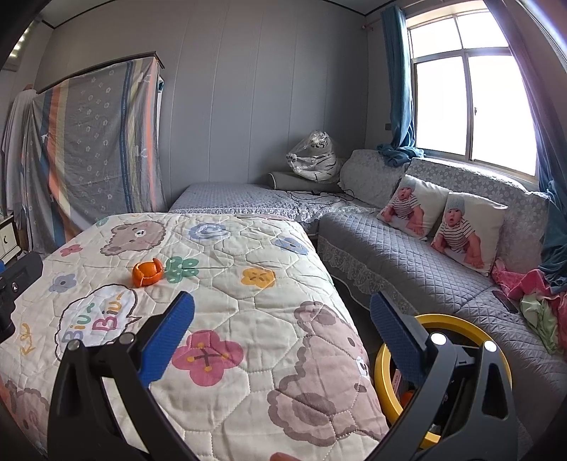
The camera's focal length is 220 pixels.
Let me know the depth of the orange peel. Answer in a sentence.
It's roughly 0.34 m from the lens.
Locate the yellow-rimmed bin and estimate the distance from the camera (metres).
x=456, y=322, 0.29 m
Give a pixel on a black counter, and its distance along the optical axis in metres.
I'd need a view that shows the black counter, and this one doesn't.
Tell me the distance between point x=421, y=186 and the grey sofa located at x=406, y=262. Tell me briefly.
Looks like 0.68 m.
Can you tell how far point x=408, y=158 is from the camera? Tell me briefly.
Roughly 1.48 m from the viewpoint.
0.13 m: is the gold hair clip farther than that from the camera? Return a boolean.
I don't see any gold hair clip in this image.
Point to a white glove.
I can't see the white glove here.
